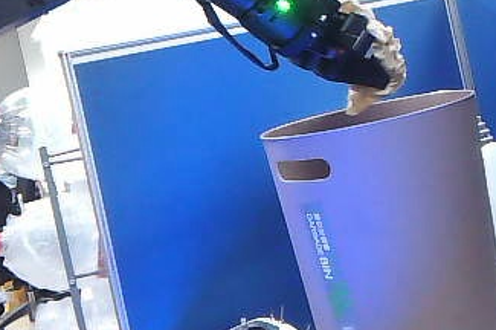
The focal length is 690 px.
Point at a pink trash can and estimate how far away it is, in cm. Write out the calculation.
Pixel: (392, 255)
Endpoints: (305, 286), (494, 245)
Apparent span = sqrt((494 - 305)**2 + (286 - 245)**2) = 193 px
True span ~ 16.6 cm
Depth = focal length * true span / apparent span = 690 * 16.6 / 193 = 59.3 cm
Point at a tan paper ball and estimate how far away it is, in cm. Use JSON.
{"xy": [397, 71], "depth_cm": 60.5}
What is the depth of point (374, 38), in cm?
55.7
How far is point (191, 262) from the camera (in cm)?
89.0
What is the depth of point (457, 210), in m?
0.56
